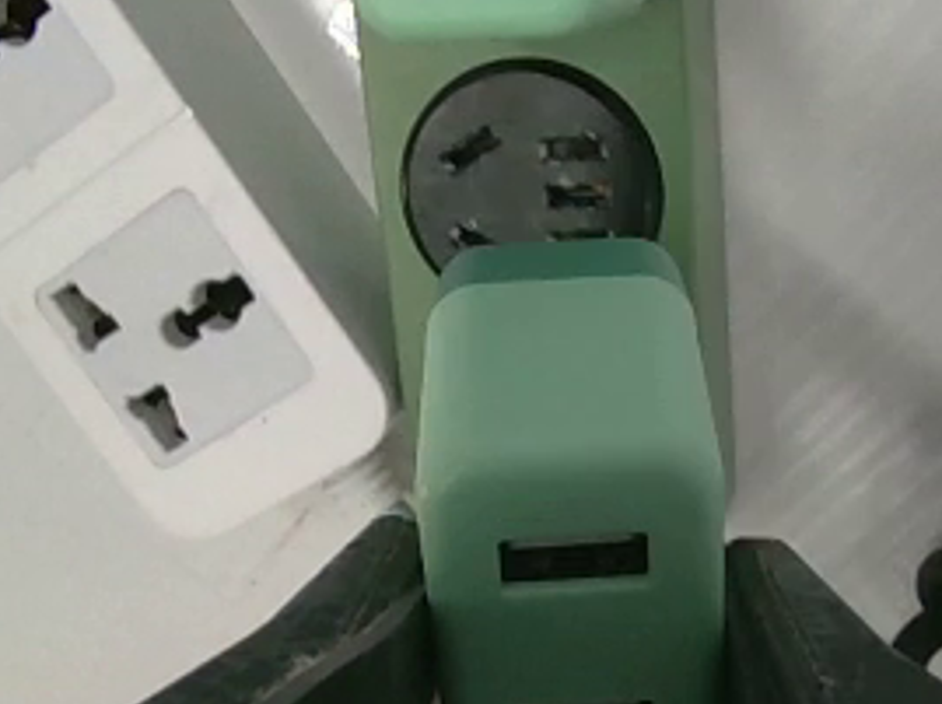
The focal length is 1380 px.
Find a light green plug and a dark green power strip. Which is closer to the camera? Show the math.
Light green plug: pixel (569, 453), depth ≈ 11.2 cm
Dark green power strip: pixel (625, 85), depth ≈ 18.1 cm
Comparison: 11.2 < 18.1
Closer: light green plug
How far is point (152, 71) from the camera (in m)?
0.191
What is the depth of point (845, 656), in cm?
9.9
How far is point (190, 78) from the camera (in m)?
0.196
